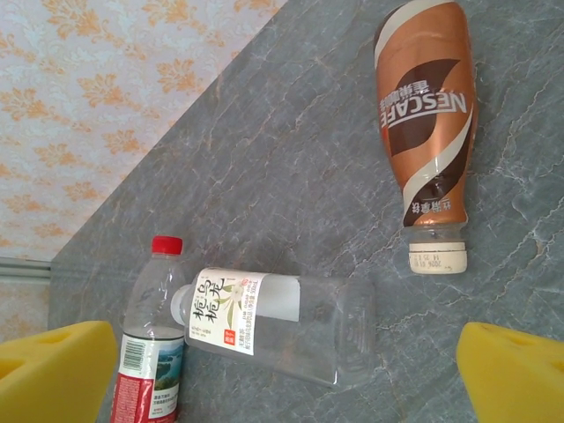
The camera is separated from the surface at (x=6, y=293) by 68 cm.
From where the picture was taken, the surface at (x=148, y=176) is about 51 cm away.
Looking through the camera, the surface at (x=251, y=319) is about 25 cm away.
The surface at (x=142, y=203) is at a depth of 50 cm.
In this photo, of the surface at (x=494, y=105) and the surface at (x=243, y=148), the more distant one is the surface at (x=243, y=148).
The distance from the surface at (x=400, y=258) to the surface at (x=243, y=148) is 21 cm.
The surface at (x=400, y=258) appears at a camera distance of 24 cm.
